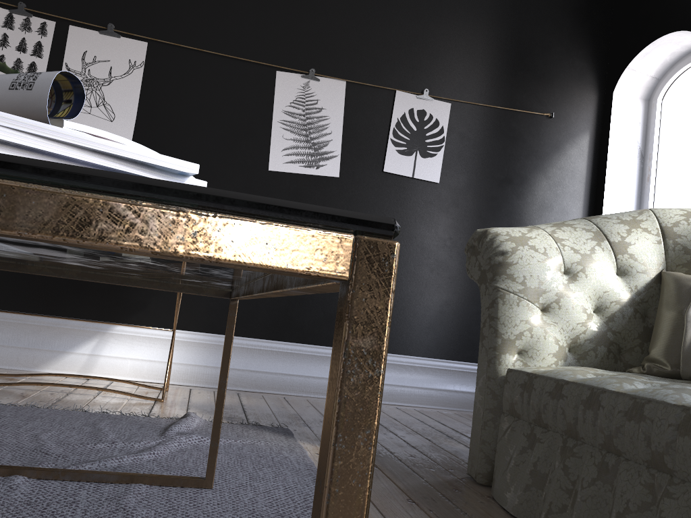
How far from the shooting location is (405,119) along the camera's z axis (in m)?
4.06

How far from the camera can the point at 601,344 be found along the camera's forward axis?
7.09ft

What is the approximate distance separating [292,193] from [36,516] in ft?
9.16

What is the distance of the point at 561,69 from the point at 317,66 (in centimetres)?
182

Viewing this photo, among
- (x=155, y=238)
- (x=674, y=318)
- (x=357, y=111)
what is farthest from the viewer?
(x=357, y=111)

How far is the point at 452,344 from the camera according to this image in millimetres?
4069

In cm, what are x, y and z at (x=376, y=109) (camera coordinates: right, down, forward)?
(21, -109, 403)

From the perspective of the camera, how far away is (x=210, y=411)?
2868 millimetres

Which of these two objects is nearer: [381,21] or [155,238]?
[155,238]

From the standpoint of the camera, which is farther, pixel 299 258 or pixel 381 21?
pixel 381 21

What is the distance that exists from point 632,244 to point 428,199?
193 centimetres

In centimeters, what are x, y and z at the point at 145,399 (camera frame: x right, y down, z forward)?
(-100, 64, 298)

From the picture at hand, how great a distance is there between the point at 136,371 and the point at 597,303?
2.60 metres

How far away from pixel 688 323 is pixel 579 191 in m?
2.62

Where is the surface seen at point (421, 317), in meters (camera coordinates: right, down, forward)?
(0.51, 0.31, 4.03)

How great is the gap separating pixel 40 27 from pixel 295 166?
171 cm

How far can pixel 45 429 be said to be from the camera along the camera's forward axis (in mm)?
2078

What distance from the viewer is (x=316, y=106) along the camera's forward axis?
155 inches

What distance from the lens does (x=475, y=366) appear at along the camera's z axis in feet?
13.4

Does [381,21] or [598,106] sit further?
[598,106]

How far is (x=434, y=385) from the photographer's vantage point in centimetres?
400

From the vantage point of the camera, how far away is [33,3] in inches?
141

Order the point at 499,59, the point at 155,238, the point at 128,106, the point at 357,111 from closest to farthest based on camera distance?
the point at 155,238 < the point at 128,106 < the point at 357,111 < the point at 499,59
